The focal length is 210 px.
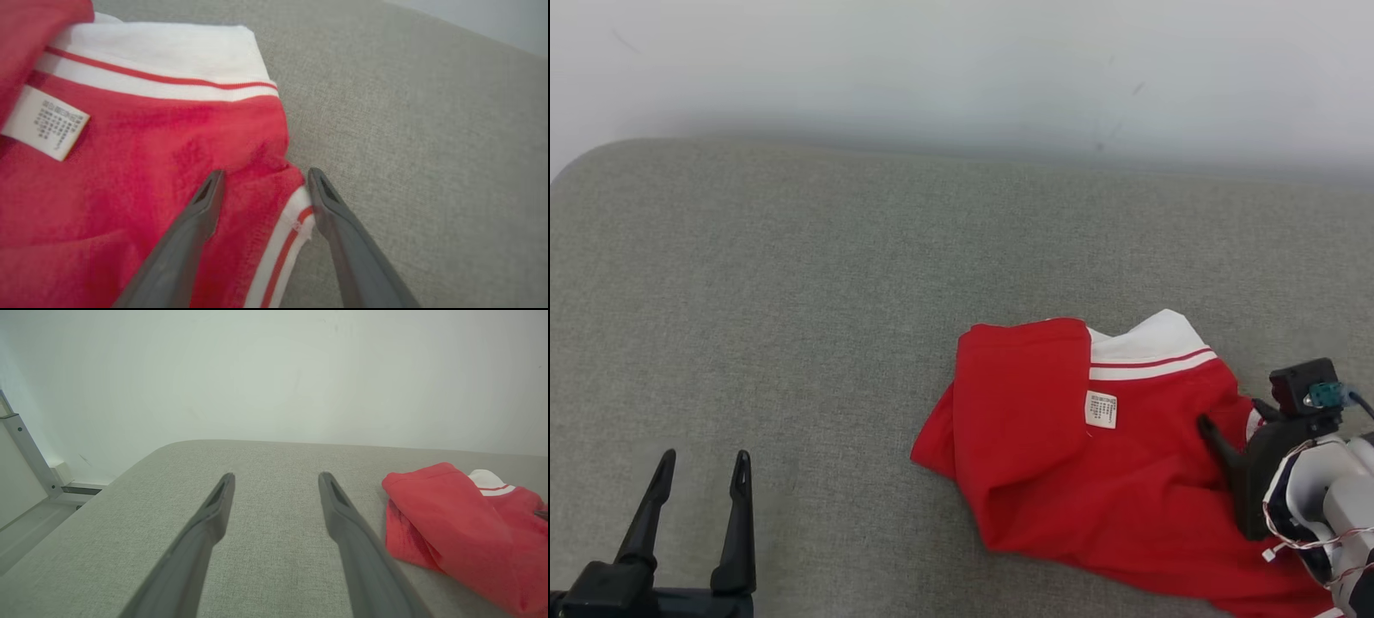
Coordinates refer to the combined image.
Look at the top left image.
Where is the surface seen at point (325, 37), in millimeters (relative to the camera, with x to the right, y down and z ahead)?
(37, -97, 151)

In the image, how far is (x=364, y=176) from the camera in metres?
0.11

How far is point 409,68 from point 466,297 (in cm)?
13.6

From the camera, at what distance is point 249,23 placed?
0.507 feet

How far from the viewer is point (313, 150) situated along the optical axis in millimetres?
113

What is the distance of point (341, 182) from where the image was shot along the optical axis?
0.349 feet

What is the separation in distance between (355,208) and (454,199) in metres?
0.05

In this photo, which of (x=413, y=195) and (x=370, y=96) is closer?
(x=413, y=195)

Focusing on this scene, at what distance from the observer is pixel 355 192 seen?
10.5 cm

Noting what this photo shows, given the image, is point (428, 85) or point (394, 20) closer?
point (428, 85)

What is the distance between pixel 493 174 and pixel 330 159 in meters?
0.09

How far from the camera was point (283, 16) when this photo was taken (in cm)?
16.0

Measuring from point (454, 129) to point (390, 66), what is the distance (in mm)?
57

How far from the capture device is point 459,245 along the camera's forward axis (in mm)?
96

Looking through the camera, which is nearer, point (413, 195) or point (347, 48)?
point (413, 195)

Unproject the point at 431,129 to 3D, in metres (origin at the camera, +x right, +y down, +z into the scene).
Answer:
(0.092, -0.023, 0.119)

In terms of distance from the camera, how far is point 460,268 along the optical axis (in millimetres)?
92
